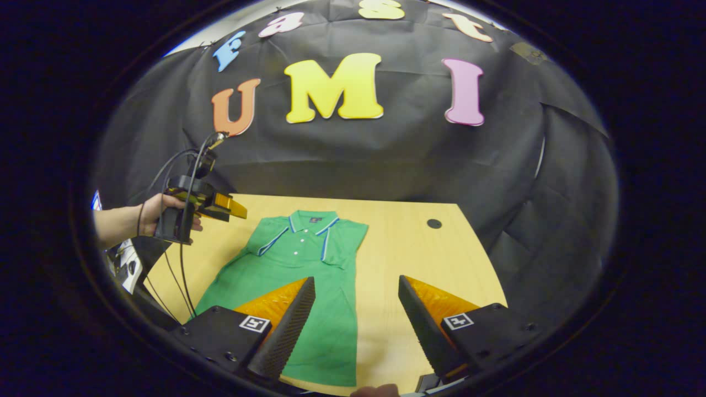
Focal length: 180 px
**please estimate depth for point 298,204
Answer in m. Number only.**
0.707

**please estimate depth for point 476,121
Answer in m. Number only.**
0.452

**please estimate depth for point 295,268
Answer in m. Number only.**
0.410

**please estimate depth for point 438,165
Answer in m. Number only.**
0.591

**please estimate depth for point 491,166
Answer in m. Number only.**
0.538

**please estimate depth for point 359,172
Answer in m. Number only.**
0.655

